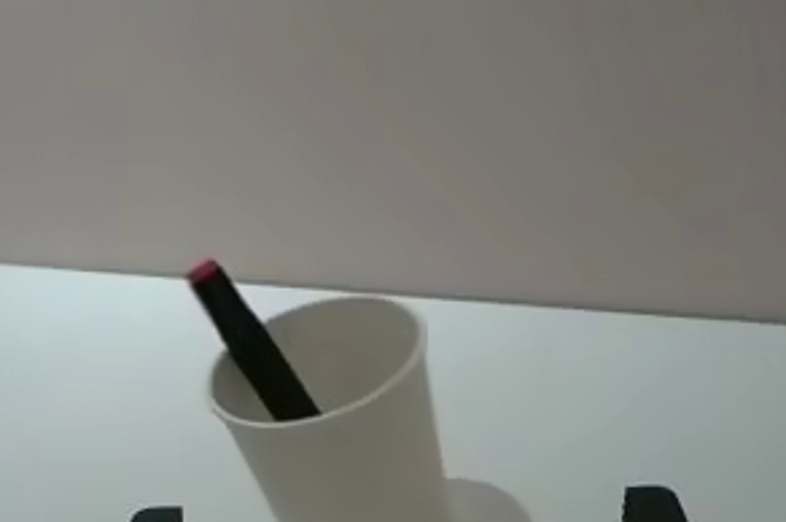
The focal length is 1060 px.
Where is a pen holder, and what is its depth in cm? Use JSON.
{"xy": [337, 474], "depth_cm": 39.0}
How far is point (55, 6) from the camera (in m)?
0.697
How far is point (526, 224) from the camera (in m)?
0.602
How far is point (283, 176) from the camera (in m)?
0.677
